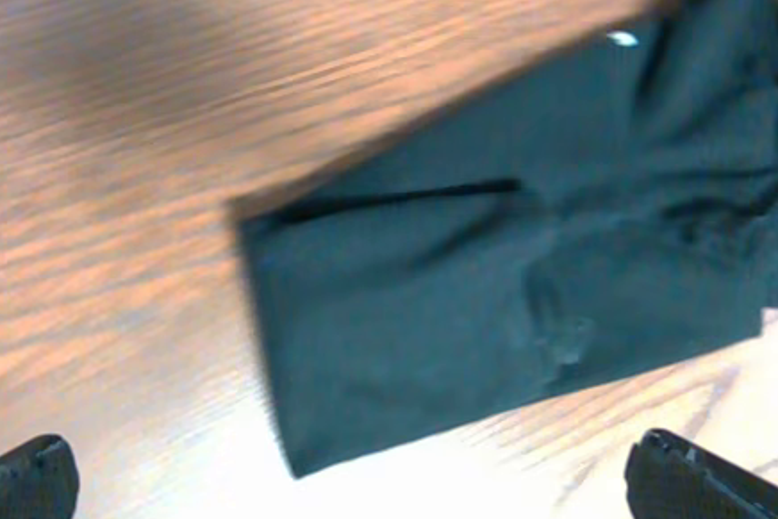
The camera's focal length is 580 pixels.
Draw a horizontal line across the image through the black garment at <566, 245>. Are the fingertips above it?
Nope.

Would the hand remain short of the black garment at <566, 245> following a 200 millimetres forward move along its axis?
yep

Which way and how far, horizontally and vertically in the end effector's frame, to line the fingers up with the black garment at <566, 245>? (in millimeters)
Shift 126 millimetres to the right and 72 millimetres down.

